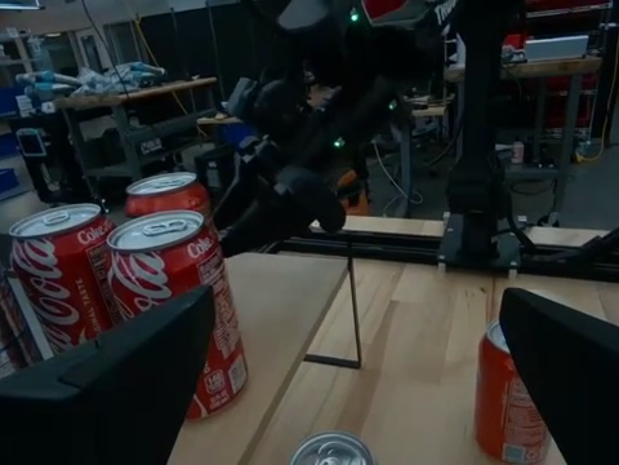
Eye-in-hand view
less depth (pixel column 299, row 375 vs pixel column 426, row 244) - Pixel column 299, row 375
depth offset pixel column 70, row 109 relative to pixel column 333, row 98 - 3.25m
extra depth of pixel column 61, row 45 over pixel column 574, row 66 - 2.42m
pixel column 161, row 94 camera depth - 3.93m
